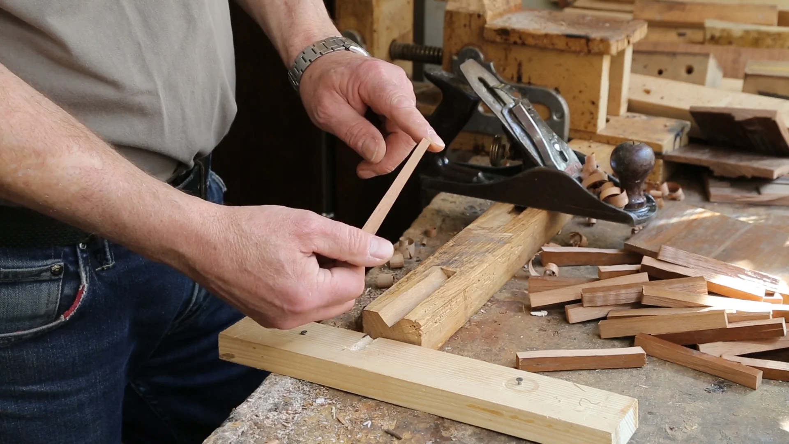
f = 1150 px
Tell me the distance from the camera to the wristwatch. No need to be exact. Approximately 108 cm.
Tell me the distance from the camera to the wooden plane knob. No need to be exact. Approximately 115 cm.
Tell me the distance from the camera to the thin wooden stick seen at (x=395, y=189). No need to be exact. Approximately 96 cm.
Tell me the distance from the camera to the hand plane. No need to be exact. Approximately 117 cm.
